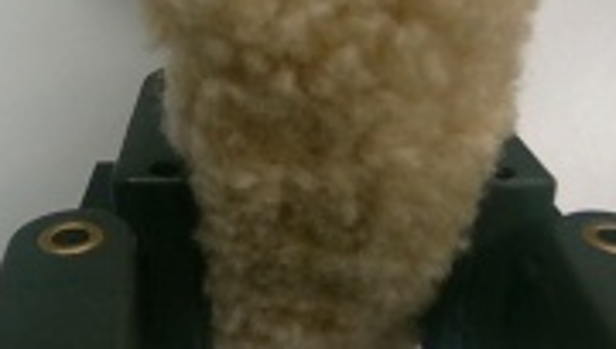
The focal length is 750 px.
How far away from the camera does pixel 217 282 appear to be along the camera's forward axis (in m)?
0.090

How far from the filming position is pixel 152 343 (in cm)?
9.2

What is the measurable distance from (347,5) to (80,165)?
116mm

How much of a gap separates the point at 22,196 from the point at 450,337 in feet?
0.355

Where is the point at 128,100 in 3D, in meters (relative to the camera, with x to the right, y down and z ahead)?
(-0.046, -0.019, 0.185)

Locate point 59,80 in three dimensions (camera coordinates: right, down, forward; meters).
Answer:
(-0.062, -0.024, 0.181)

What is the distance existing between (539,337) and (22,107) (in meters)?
0.135

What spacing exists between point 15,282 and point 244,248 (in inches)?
1.03

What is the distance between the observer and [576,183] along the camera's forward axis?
0.222m

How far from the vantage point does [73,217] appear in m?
0.082

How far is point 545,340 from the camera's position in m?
0.082

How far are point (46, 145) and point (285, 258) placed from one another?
10.4 centimetres

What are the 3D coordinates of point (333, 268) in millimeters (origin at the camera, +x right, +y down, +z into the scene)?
(3, 11, 88)

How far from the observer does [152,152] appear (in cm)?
9.1

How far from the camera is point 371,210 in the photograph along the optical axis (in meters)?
0.083

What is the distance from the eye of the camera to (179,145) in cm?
8.3

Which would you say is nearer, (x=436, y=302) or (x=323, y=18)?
(x=323, y=18)

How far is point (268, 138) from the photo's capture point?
0.079 meters

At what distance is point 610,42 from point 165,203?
220 mm
